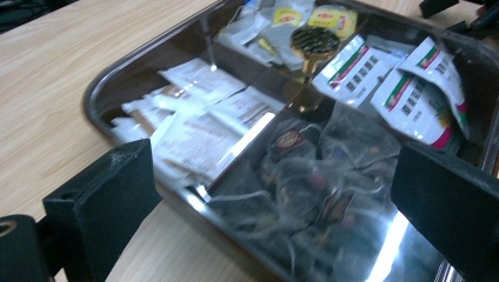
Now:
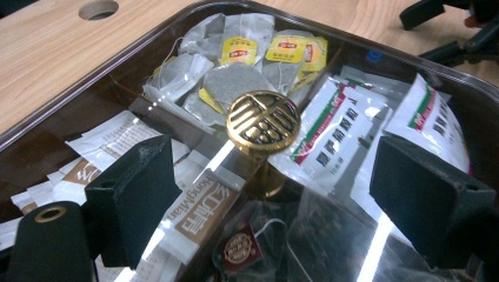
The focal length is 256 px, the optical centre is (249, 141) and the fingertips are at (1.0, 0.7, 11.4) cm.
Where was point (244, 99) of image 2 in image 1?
[301, 30]
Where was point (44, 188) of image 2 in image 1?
[143, 101]
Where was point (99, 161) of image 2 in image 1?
[182, 86]
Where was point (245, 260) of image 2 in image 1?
[292, 144]
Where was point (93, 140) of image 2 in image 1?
[176, 73]
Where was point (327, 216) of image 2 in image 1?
[354, 123]
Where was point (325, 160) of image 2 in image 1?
[352, 88]
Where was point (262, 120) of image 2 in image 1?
[314, 41]
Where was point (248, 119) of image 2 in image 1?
[306, 40]
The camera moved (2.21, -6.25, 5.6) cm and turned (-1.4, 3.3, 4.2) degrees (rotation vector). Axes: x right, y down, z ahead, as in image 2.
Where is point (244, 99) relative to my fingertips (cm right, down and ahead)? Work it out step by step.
Same point in image 1: (301, 30)
Lens distortion: small
Without the rotation = (301, 30) rotated by (1.4, -3.3, -4.2) degrees = (278, 21)
Disparity in y = 21 - 99 = -78 px
Pixels from centre = 21 - 141 = -120 px
Depth = (focal length * move down - pixels from centre * move ahead) / disparity = (256 * (-6.25) - (-120) * 5.6) / (-78) = (-1600 - (-672)) / (-78) = -928 / (-78) = 11.9 cm
Right of the camera = (x - centre x) * depth / focal length = (244 - 249) * 11.9 / 256 = -0.2 cm
Down from the camera = (y - centre y) * depth / focal length = (99 - 141) * 11.9 / 256 = -2.0 cm
From the fingertips = (right, down, depth) - fingertips = (-0.2, -2.0, 11.9) - (1.0, 0.7, 11.4) = (-1.2, -2.7, 0.5) cm
If I closed now, would that point be between the fingertips? no
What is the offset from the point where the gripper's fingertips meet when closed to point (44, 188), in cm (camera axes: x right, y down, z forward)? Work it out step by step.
Same point in image 1: (143, 101)
Lens distortion: small
Without the rotation = (143, 101) rotated by (1.4, -3.3, -4.2) degrees = (122, 102)
Disparity in y = 102 - 188 = -86 px
Pixels from centre = 102 - 141 = -39 px
Depth = (focal length * move down - pixels from centre * move ahead) / disparity = (256 * (-6.25) - (-39) * 5.6) / (-86) = (-1600 - (-218.4)) / (-86) = -1381.6 / (-86) = 16.1 cm
Right of the camera ~ -13.1 cm
Down from the camera ~ 3.0 cm
From the fingertips = (right, down, depth) - fingertips = (-13.1, 3.0, 16.1) - (1.0, 0.7, 11.4) = (-14.1, 2.3, 4.7) cm
If I closed now, would that point be between the fingertips? no
